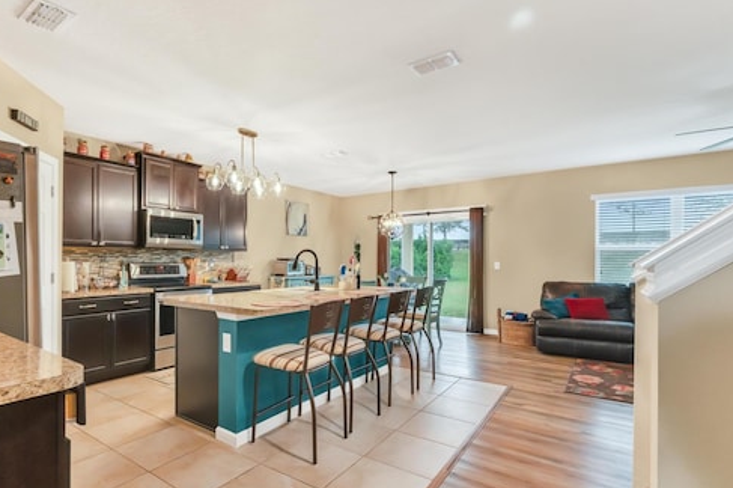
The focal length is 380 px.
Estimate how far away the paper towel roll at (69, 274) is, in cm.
385.4
